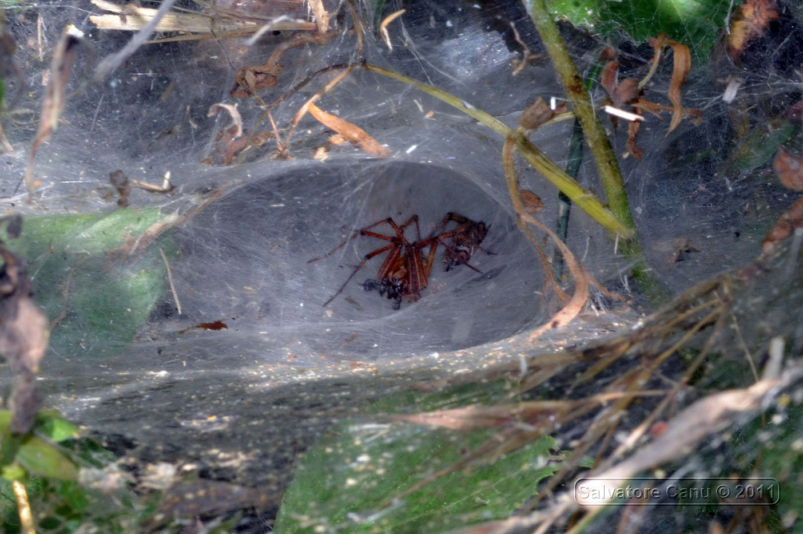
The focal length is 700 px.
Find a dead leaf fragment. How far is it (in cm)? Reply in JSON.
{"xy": [55, 93], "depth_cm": 15.9}
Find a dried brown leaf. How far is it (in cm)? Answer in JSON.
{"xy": [490, 415], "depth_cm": 16.6}
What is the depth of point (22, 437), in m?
0.159
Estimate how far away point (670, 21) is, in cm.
24.2
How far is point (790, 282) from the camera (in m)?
0.176
